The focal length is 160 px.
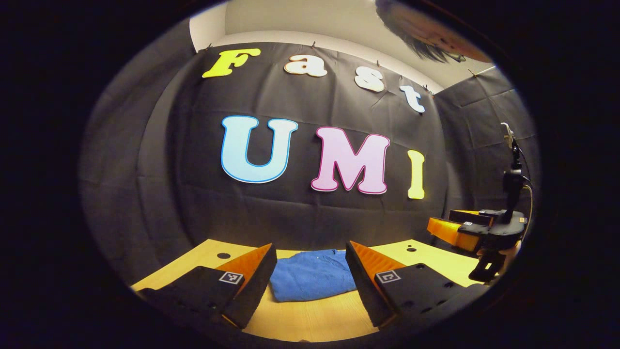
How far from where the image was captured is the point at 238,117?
561 millimetres

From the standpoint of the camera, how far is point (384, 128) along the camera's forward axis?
0.663 metres

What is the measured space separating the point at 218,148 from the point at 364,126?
660 mm

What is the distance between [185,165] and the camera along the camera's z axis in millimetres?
541

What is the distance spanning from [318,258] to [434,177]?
2.732ft

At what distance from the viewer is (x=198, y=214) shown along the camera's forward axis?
1.840 feet

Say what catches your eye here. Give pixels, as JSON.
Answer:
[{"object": "pale wooden desk", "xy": [310, 317]}]

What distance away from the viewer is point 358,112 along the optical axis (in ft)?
2.107

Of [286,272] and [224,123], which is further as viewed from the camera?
[224,123]

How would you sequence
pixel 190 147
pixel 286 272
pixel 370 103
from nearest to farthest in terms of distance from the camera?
1. pixel 286 272
2. pixel 190 147
3. pixel 370 103

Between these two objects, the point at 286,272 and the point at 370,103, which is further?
the point at 370,103

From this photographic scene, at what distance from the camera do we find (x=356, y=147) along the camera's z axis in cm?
64.3

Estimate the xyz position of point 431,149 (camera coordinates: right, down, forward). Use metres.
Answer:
(0.745, -0.205, 0.717)

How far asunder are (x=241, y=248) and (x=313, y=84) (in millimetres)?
894

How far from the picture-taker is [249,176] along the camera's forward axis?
22.83 inches

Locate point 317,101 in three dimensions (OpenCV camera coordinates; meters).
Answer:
(0.034, -0.395, 0.615)

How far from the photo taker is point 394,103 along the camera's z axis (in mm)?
674

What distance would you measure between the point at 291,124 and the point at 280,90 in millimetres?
214
